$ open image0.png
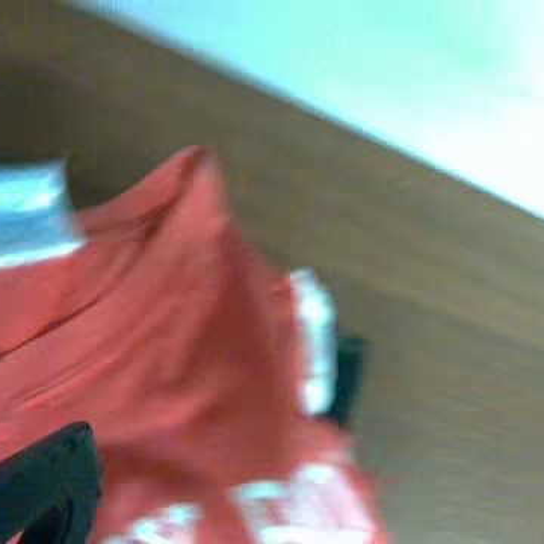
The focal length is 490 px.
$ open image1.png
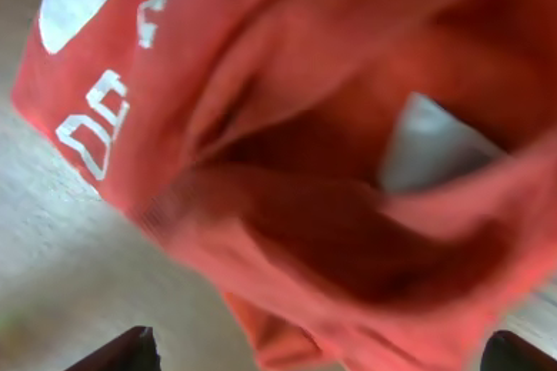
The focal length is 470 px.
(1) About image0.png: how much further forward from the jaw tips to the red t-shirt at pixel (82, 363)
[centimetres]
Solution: 9.5 cm.
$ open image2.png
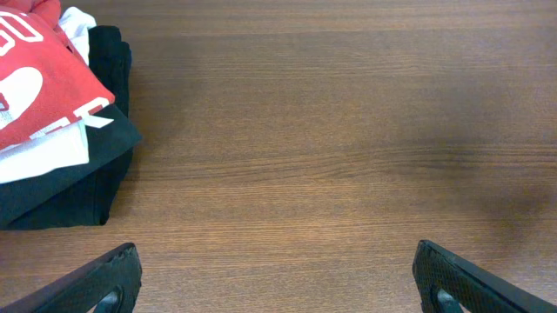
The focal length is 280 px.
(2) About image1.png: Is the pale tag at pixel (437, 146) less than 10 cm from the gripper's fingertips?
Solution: Yes.
